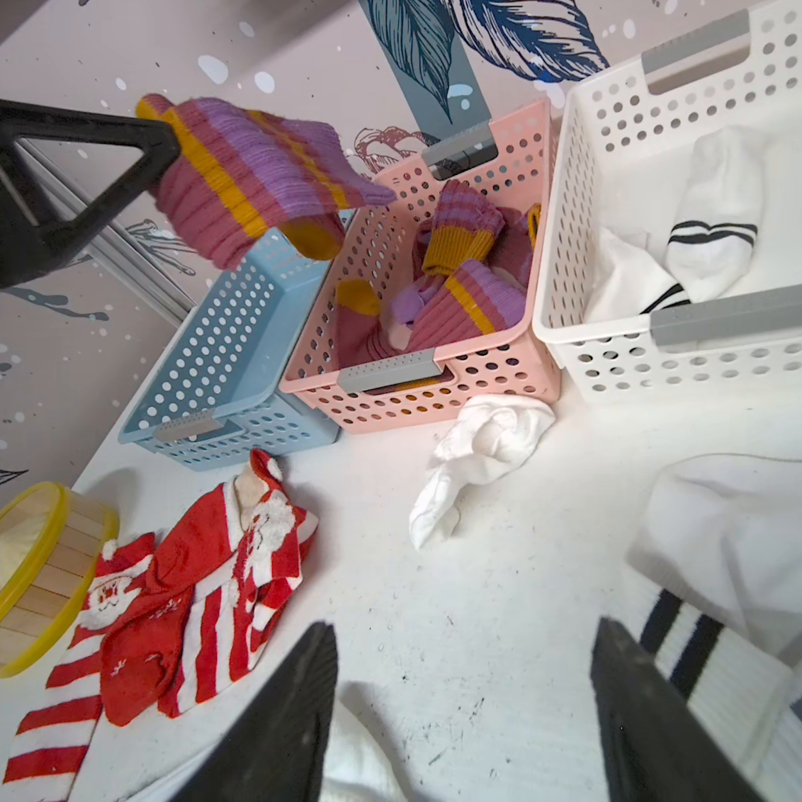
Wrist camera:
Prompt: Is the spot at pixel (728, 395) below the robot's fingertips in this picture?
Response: No.

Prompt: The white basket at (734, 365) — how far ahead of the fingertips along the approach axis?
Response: About 17.5 cm along the axis.

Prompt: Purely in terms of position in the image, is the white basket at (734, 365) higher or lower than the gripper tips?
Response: In the image, the white basket at (734, 365) appears higher than the gripper tips.

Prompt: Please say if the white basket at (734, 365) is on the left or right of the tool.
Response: Pretty sure it's right.

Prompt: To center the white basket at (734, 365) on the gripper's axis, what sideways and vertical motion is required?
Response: It's 14.9 cm to the right and 2.6 cm down in the gripper's frame.

